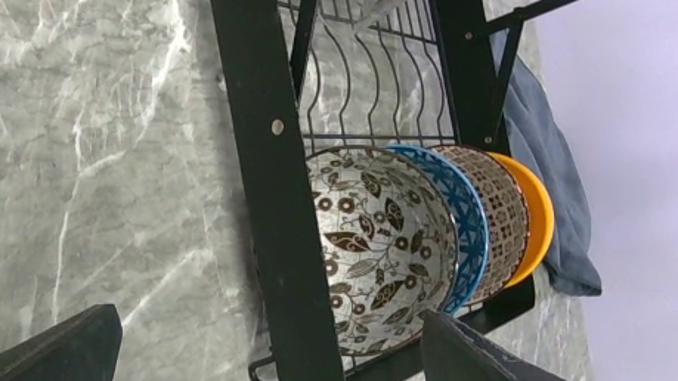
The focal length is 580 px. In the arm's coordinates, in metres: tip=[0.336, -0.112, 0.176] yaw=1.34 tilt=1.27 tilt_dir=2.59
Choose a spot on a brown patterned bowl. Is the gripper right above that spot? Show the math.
Brown patterned bowl: at (384, 219)
Spot straight below the gripper: (23, 353)
Gap right in the picture ≈ 0.180 m
Gap up in the picture ≈ 0.091 m
Picture right, in the arm's axes = (cos(yaw), sin(yaw)) = (cos(1.34), sin(1.34)) = (0.229, 0.973)
Picture up, in the arm's axes = (-sin(yaw), cos(yaw)) = (-0.973, 0.229)
Move = gap right × picture right + gap up × picture up = 0.180 × (0.229, 0.973) + 0.091 × (-0.973, 0.229) = (-0.047, 0.196) m
Goal = tip + move = (0.336, -0.112) + (-0.047, 0.196) = (0.289, 0.084) m
Length of the move = √((-0.047)² + 0.196²) = 0.202 m
Lined up (within 0.02 m)? 0.202 ≥ 0.02, so no
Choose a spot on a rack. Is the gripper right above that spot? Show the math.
Rack: at (390, 68)
Spot straight below the gripper: (23, 353)
Gap right in the picture ≈ 0.281 m
Gap up in the picture ≈ 0.269 m
Picture right, in the arm's axes = (cos(yaw), sin(yaw)) = (cos(1.34), sin(1.34)) = (0.229, 0.973)
Picture up, in the arm's axes = (-sin(yaw), cos(yaw)) = (-0.973, 0.229)
Move = gap right × picture right + gap up × picture up = 0.281 × (0.229, 0.973) + 0.269 × (-0.973, 0.229) = (-0.197, 0.335) m
Goal = tip + move = (0.336, -0.112) + (-0.197, 0.335) = (0.139, 0.223) m
Length of the move = √((-0.197)² + 0.335²) = 0.389 m
Lined up (within 0.02 m)? 0.389 ≥ 0.02, so no
